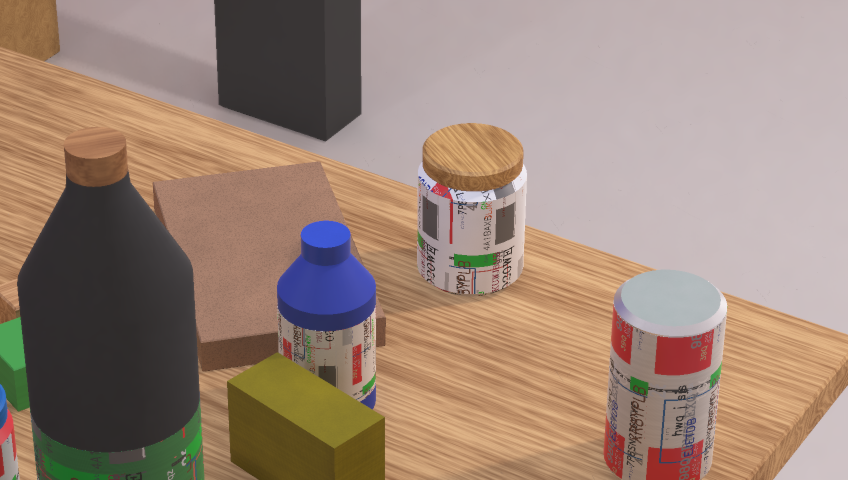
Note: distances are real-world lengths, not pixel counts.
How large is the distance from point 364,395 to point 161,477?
0.882ft

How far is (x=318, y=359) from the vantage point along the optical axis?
1.414 m

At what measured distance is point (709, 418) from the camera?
1.375 m

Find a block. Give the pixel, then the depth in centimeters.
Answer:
[301, 426], 134.6 centimeters

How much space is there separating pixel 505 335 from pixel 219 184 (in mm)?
247

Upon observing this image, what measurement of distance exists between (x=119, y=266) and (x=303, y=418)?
0.252m

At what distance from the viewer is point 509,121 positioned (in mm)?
3007

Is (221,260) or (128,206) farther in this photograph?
(221,260)

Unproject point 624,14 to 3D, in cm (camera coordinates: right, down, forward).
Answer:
(28.1, -31.6, 325.8)

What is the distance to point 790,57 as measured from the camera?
315.8 centimetres

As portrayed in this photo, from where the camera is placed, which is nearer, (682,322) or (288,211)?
(682,322)

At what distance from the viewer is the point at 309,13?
2866 millimetres

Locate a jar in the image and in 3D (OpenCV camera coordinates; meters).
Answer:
[471, 209], at (0.031, -0.020, 1.520)

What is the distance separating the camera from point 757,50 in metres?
3.173

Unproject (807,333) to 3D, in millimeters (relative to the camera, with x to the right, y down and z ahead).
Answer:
(253, 62, 1533)

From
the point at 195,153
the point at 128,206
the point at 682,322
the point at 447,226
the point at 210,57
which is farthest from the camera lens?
the point at 210,57

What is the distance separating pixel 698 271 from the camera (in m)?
2.721

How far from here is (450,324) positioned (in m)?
1.538

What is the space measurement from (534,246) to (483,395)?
17.6cm
